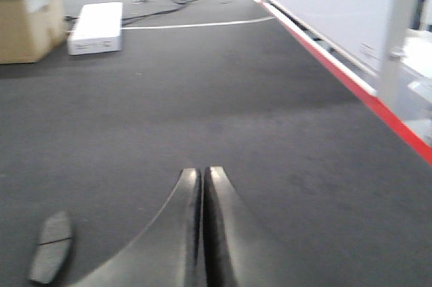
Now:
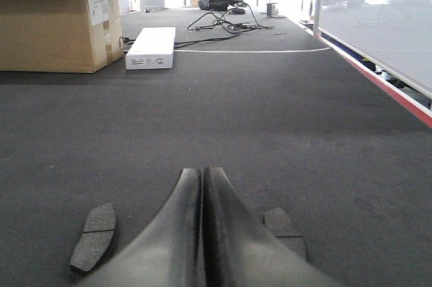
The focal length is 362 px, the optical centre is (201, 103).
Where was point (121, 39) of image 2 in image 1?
[62, 20]
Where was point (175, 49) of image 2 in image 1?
[122, 27]
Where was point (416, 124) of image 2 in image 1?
[346, 95]
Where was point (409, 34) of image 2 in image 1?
[340, 5]
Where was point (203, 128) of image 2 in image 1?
[152, 117]
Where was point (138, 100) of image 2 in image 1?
[86, 91]
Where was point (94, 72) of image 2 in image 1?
[36, 61]
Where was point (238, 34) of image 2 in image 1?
[186, 5]
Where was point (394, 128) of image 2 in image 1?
[327, 100]
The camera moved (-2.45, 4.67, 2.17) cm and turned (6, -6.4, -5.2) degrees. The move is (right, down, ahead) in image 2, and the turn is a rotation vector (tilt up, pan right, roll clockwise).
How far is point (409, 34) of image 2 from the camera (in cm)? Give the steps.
Same point in image 1: (340, 5)
Lens distortion: small
With the camera's turn undone = (340, 5) rotated by (-6, 6.4, 5.2) degrees = (392, 56)
Disparity in y = 56 - 34 = 22 px
Pixels from centre = 56 - 103 = -47 px
Depth = (focal length × move down - pixels from centre × move ahead) / disparity = (362 × 4.67 - (-47) × 2.17) / 22 = (1690.54 - (-101.99)) / 22 = 1792.53 / 22 = 81.5 cm
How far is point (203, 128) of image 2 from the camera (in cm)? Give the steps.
Same point in image 1: (152, 117)
Lens distortion: small
With the camera's turn undone = (152, 117) rotated by (-6, 6.4, 5.2) degrees = (190, 152)
Disparity in y = 152 - 128 = 24 px
Pixels from centre = 152 - 103 = 49 px
Depth = (focal length × move down - pixels from centre × move ahead) / disparity = (362 × 4.67 - 49 × 2.17) / 24 = (1690.54 - 106.33) / 24 = 1584.21 / 24 = 66.0 cm
